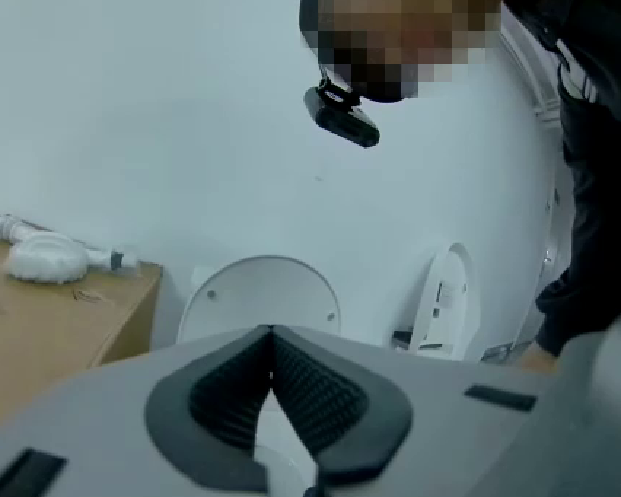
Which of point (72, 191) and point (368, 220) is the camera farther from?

point (368, 220)

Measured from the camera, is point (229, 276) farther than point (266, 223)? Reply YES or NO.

NO

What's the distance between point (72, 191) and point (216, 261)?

~47.5 cm

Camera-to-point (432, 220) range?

~90.6 cm

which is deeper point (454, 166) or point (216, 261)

point (454, 166)

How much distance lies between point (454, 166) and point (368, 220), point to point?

~55.8 cm

